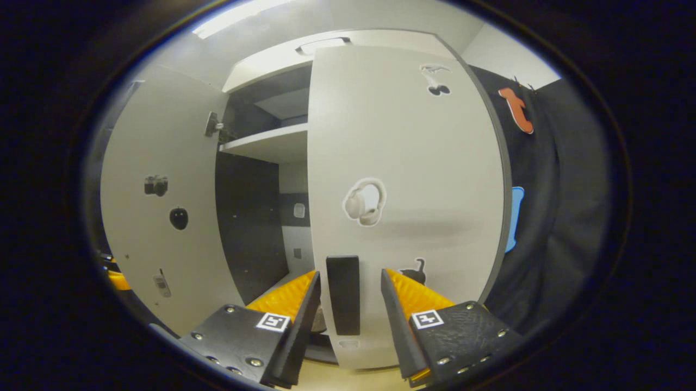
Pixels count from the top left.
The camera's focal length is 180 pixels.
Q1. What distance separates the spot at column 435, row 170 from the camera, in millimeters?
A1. 176 mm

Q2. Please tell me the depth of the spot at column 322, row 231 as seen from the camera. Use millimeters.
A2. 193 mm

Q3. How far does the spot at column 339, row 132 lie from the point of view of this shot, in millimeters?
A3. 186 mm

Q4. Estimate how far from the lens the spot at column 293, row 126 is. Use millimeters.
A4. 264 mm

